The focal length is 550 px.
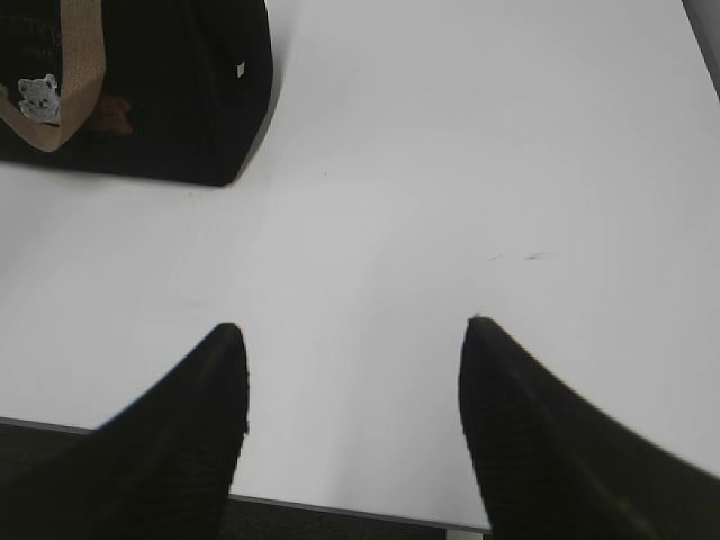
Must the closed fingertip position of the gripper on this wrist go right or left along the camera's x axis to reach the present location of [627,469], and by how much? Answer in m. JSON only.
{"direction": "right", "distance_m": 0.033}

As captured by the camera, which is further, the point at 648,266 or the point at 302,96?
the point at 302,96

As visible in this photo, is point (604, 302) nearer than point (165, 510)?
No

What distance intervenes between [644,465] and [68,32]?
35.9cm

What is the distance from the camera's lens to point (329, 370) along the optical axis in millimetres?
359

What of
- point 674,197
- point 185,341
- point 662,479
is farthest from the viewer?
point 674,197

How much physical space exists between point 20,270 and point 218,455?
37.8 cm

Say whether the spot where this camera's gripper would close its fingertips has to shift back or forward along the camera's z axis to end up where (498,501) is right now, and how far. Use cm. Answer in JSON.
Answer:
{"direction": "back", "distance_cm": 2.3}

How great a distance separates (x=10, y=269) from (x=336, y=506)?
289 mm

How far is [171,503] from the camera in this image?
0.074m

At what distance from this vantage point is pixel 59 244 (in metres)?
0.416

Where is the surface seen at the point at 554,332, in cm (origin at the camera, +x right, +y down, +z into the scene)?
(12.9, 5.6, 37.5)

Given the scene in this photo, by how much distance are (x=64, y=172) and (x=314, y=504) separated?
13.13 inches

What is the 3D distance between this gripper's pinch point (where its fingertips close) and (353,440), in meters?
0.231

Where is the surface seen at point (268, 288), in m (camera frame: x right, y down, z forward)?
(-0.067, 0.028, 0.395)

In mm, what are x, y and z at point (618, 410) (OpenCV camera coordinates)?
(158, 99, 344)

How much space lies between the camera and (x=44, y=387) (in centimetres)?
35.4

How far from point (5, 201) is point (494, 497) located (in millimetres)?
465

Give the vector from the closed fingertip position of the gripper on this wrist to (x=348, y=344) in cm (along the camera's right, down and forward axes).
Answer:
(-0.8, 3.8, 24.8)

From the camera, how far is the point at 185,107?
0.392 meters

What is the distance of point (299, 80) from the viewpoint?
0.525 metres

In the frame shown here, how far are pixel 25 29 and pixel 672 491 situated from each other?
434mm

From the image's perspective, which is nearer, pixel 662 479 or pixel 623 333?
pixel 662 479

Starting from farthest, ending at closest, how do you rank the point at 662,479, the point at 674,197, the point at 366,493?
the point at 674,197, the point at 366,493, the point at 662,479

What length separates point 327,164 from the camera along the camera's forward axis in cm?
46.3

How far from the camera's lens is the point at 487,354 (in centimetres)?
10.1

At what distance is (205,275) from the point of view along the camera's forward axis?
0.401 m
